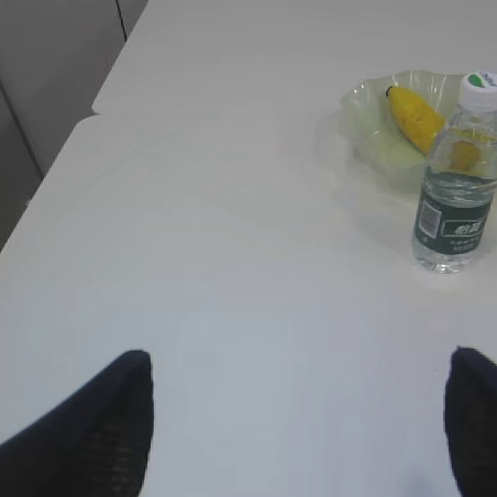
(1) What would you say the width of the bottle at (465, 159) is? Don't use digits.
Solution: Six centimetres
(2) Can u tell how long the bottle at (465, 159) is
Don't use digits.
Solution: Eighteen centimetres
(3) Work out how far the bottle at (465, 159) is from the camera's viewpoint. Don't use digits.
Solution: Forty-two centimetres
